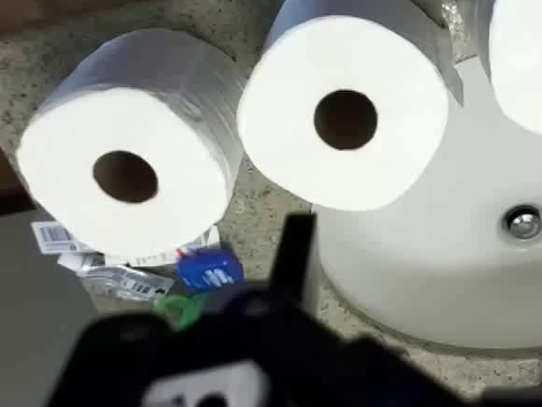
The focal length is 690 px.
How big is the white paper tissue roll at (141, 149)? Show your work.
Actual span ≈ 16.8 cm
Edges: (68, 229), (227, 56)
Apparent span = √((227 - 68)² + (229 - 56)²) = 235 px
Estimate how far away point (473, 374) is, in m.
0.73
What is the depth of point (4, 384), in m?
1.07
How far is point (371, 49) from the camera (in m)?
0.41
